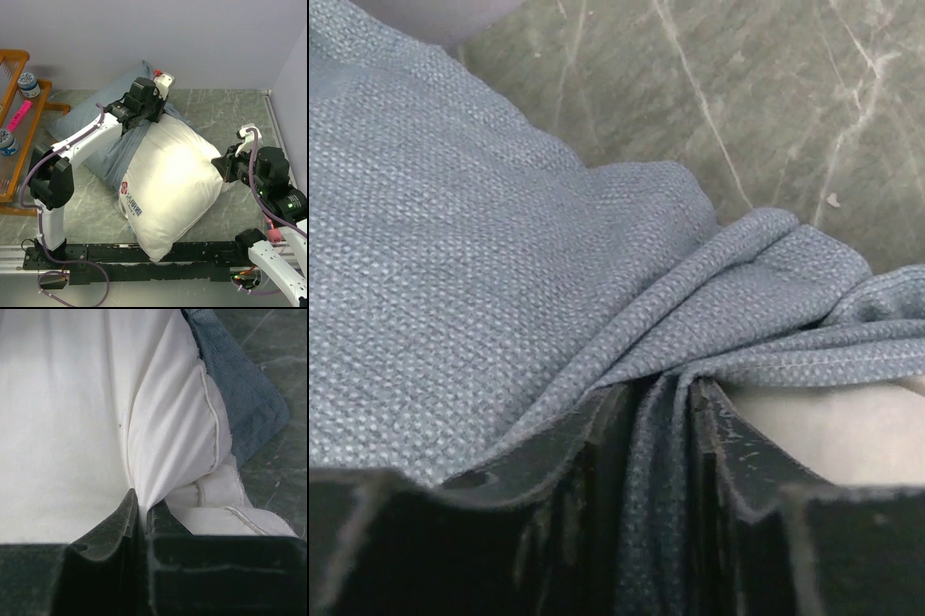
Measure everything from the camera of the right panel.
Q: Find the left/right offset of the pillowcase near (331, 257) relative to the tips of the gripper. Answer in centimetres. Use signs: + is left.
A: 8.4
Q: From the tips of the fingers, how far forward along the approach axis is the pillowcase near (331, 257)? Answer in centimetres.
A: 1.8
